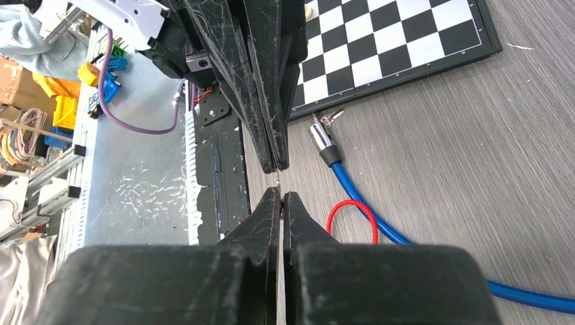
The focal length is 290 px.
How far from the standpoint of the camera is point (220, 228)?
0.457 metres

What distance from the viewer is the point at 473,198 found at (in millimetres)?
296

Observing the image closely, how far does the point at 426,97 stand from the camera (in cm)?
34.8

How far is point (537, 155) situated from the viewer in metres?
0.278

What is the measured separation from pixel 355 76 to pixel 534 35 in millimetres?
190

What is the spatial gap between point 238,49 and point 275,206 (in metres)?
0.074

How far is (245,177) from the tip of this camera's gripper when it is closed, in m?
0.320

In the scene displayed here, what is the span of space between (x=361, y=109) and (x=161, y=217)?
0.397 meters

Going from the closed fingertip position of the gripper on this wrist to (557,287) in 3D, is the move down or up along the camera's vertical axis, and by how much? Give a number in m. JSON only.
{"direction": "down", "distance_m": 0.089}

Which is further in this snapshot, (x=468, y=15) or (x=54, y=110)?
(x=54, y=110)

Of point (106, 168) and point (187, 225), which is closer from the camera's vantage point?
point (187, 225)

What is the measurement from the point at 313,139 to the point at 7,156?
265.1cm

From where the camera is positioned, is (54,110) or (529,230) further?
(54,110)

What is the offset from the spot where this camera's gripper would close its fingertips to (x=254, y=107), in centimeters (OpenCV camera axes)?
(-1.3, -4.3, -1.1)

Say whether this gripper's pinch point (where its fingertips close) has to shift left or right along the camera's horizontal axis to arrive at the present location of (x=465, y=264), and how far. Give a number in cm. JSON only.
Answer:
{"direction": "right", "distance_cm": 2.4}

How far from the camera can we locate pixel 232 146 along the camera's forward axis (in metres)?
0.492

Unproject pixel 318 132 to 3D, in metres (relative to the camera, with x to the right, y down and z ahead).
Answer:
(0.038, -0.041, 0.384)

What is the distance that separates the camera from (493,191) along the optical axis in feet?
0.947

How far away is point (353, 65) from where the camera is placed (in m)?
0.388

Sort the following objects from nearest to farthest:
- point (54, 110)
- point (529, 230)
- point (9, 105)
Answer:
point (529, 230) < point (9, 105) < point (54, 110)

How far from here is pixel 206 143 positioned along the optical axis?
52.3cm

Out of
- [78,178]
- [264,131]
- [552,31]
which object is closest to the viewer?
[264,131]

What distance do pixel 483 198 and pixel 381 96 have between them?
168mm

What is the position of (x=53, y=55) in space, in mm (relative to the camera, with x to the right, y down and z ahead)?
(-1078, -494, 1329)

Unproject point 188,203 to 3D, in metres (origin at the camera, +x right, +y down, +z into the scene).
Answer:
(-0.175, 0.070, 0.508)

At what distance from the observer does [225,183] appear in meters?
0.478

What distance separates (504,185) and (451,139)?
0.226 feet
